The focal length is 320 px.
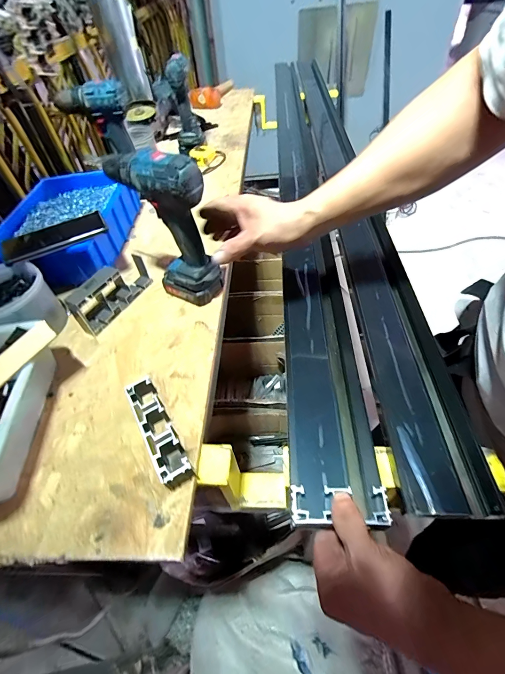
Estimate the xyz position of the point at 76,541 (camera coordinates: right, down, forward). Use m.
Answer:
(-0.178, 0.206, 0.327)

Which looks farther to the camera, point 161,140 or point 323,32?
point 323,32

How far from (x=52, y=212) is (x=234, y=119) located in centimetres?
76.0

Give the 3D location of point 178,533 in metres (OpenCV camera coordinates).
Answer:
(-0.073, 0.195, 0.323)

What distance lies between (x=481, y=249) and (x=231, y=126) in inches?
66.36

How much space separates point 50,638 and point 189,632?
394 millimetres

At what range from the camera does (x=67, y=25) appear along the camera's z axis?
1.05 meters

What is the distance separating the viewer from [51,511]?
1.142ft

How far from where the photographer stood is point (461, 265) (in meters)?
2.00

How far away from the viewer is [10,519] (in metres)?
0.34

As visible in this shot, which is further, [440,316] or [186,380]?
[440,316]

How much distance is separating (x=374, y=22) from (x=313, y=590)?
8.578 ft

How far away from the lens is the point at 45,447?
0.40m

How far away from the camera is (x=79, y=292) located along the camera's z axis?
510 millimetres

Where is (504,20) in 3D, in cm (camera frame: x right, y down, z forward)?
(21.0, -26.2, 26.9)

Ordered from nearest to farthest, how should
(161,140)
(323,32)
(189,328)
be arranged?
(189,328), (161,140), (323,32)

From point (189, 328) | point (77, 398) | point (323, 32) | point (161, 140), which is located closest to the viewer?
point (77, 398)

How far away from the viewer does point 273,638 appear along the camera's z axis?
29.10 inches

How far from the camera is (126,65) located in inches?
44.07

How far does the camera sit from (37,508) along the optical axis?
350 millimetres

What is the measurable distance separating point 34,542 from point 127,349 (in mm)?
251

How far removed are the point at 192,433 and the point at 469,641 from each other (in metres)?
0.29

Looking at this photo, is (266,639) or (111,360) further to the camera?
(266,639)
